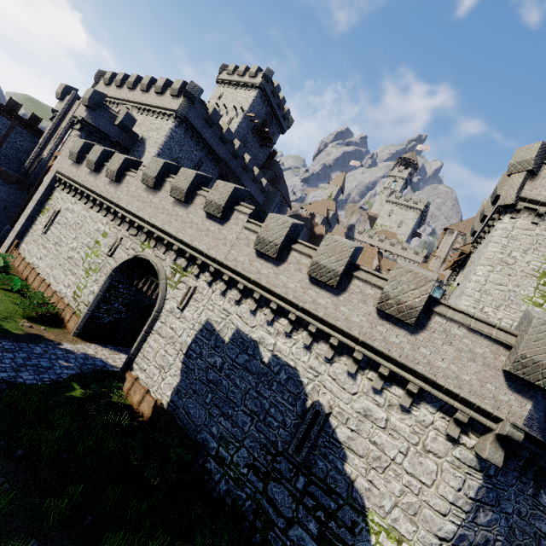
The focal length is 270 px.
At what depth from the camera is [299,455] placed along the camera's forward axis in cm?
1020

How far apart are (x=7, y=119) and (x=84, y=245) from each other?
24.0 meters

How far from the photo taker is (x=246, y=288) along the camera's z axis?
43.2 ft

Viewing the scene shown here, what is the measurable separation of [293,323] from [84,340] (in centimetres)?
1385

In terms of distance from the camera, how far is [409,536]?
27.9ft

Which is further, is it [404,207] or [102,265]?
[404,207]

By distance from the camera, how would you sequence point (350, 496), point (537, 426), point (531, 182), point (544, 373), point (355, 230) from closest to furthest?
1. point (544, 373)
2. point (537, 426)
3. point (350, 496)
4. point (531, 182)
5. point (355, 230)

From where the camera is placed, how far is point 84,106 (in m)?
28.7

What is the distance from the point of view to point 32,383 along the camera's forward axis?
38.1 ft

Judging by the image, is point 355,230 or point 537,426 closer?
point 537,426

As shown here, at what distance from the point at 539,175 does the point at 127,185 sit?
83.9ft

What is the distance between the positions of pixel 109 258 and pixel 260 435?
46.9ft

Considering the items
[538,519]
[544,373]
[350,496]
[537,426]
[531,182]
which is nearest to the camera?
[544,373]

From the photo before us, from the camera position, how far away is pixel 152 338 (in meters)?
14.6

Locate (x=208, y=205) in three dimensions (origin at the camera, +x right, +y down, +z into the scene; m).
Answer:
(-3.41, -3.59, 14.46)

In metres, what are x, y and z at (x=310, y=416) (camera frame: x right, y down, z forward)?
(1.42, 5.49, 10.42)

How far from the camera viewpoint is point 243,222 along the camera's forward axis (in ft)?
45.2

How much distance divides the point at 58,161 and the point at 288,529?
97.7 feet

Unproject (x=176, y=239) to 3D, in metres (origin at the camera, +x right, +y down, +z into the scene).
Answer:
(-5.43, -1.89, 15.32)

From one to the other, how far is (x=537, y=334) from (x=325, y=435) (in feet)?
24.4

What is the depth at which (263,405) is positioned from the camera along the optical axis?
1136 centimetres

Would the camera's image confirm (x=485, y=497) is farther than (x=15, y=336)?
No

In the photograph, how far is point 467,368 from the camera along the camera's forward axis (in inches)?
343
